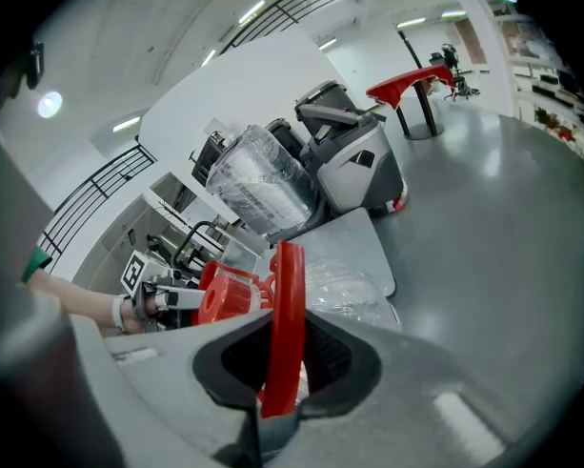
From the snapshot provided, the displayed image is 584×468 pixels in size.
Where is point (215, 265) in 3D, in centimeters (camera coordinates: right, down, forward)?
(-12.5, 5.1, 21.8)

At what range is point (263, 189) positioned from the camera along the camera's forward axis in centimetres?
107.7

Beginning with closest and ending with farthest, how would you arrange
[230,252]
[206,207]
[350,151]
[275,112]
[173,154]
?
1. [350,151]
2. [230,252]
3. [275,112]
4. [173,154]
5. [206,207]

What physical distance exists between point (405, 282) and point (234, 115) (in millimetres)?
3007

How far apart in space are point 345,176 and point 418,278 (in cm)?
73.2

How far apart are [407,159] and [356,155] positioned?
100.8 cm

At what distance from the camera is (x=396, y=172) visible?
78.1 centimetres

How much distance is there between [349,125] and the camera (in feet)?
2.29

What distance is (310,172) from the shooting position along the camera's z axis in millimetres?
958

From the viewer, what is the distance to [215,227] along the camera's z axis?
115.6 cm

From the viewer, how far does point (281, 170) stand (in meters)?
1.06

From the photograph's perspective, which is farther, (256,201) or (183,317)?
(256,201)

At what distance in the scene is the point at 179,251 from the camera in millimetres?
849

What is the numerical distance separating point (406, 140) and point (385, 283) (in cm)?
194.2

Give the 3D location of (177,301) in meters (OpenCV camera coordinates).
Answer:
(-0.162, 0.094, 0.160)

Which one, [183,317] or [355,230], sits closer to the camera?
[183,317]

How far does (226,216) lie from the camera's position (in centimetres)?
387.3

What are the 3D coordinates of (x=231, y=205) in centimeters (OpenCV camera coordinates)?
(-54.9, -26.6, 126.3)

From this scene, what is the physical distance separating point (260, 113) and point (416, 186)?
230.9 centimetres

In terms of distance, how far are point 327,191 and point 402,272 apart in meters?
0.71

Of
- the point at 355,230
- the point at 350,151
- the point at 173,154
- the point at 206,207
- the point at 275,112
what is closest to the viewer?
the point at 350,151

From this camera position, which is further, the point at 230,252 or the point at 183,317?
the point at 230,252

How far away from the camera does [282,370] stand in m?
0.07
